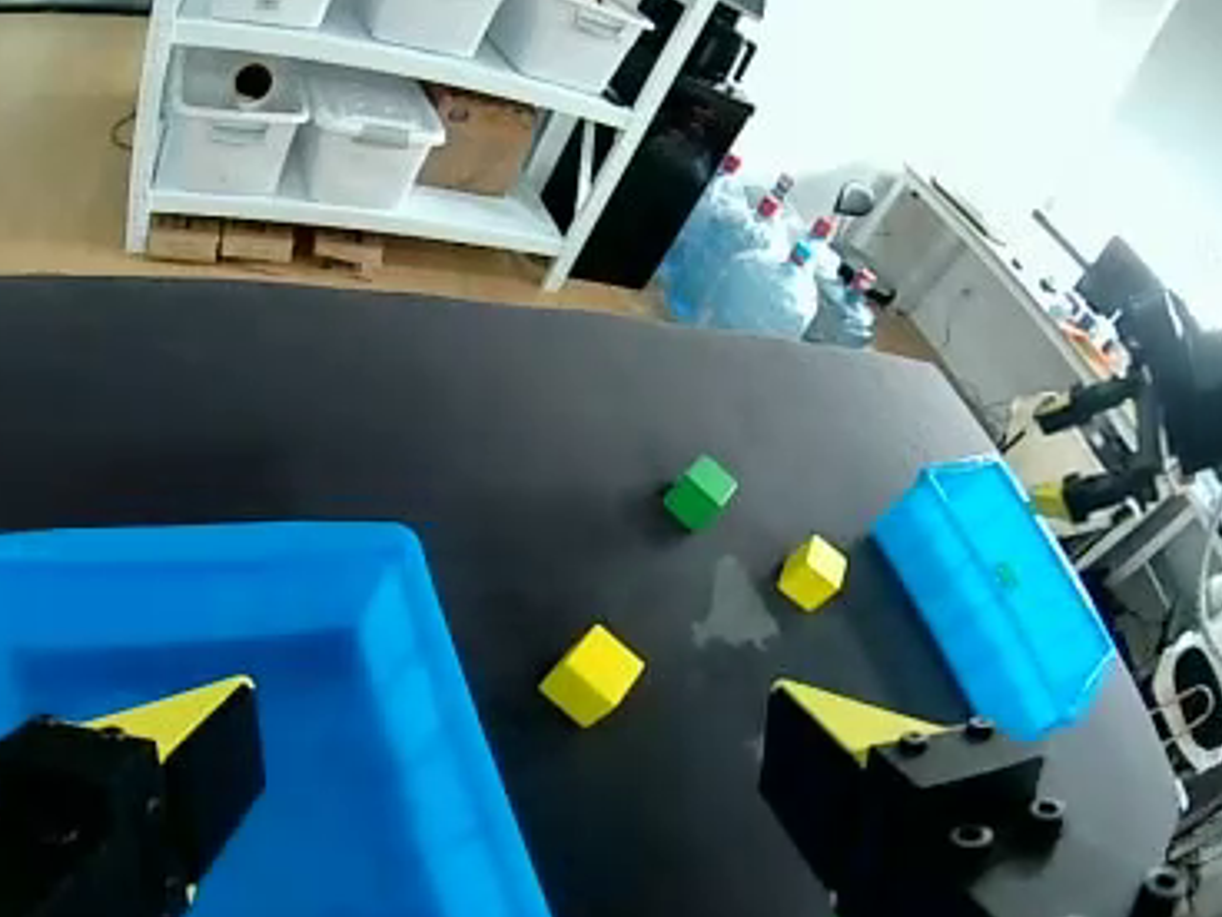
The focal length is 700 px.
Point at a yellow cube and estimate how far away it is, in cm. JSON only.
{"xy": [599, 669], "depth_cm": 29.4}
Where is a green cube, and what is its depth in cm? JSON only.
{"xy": [702, 490], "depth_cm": 40.5}
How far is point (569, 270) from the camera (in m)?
1.93
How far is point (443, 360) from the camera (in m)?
0.43
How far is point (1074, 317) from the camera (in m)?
1.99
